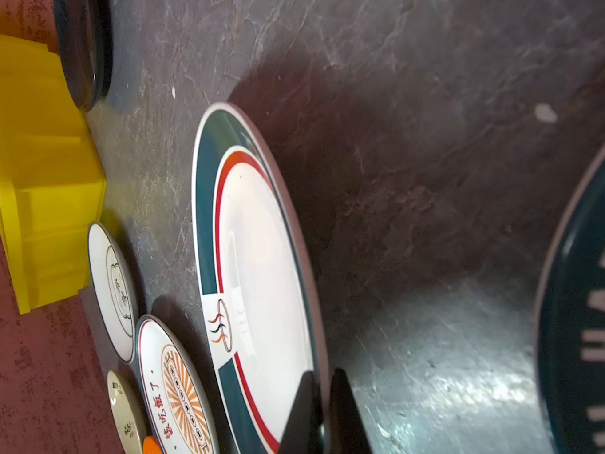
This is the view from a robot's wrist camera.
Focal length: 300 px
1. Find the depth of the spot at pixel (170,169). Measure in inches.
Its depth is about 10.1 inches.
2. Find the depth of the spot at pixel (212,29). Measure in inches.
Its depth is about 7.1 inches.
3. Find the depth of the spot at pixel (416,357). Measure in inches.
Its depth is about 4.8 inches.
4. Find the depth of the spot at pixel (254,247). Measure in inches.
Its depth is about 7.0 inches.
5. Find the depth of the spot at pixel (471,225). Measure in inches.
Its depth is about 3.9 inches.
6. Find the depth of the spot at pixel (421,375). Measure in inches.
Its depth is about 4.8 inches.
